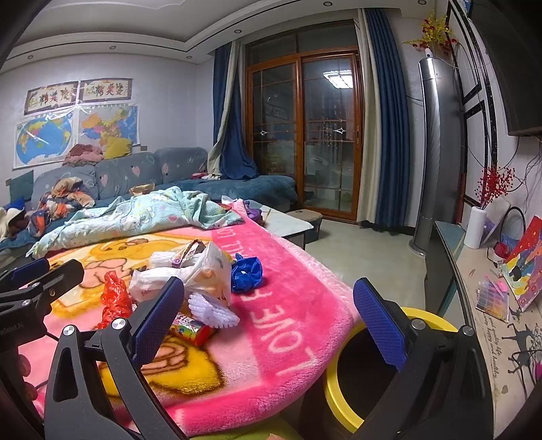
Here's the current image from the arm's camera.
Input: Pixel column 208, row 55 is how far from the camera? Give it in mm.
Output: 2580 mm
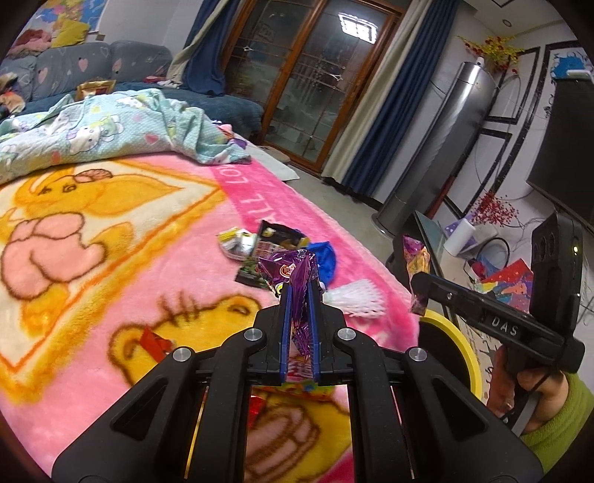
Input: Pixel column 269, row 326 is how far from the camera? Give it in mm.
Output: 84 mm
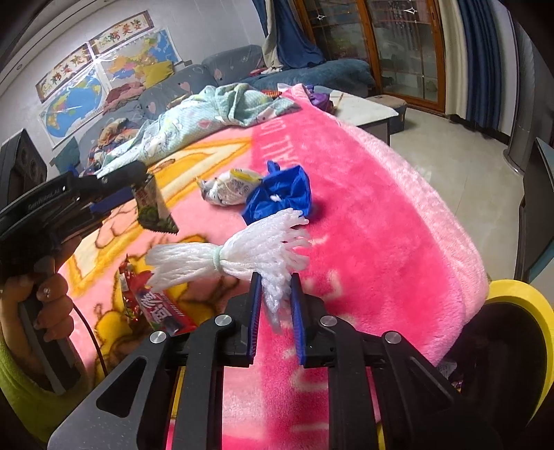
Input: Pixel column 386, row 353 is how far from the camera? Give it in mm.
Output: 57 mm
